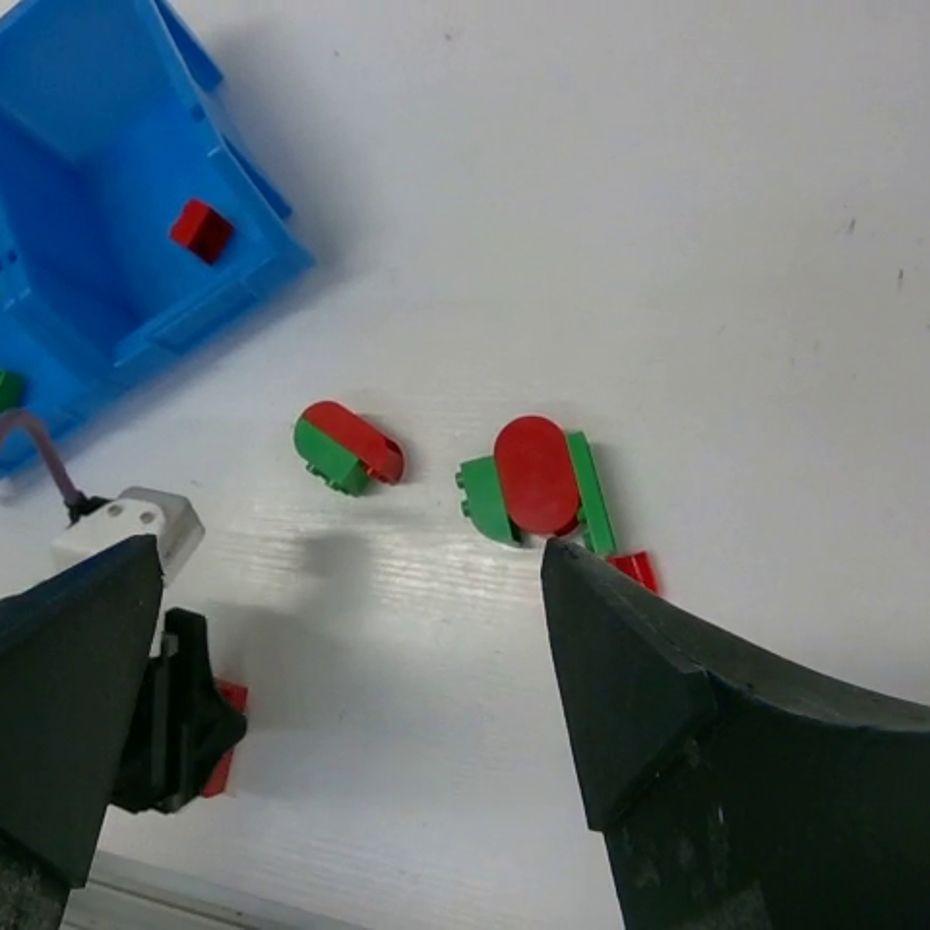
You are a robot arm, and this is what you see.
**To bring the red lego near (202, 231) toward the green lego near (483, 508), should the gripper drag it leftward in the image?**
no

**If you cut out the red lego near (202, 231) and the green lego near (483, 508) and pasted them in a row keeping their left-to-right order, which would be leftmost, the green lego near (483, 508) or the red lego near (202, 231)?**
the red lego

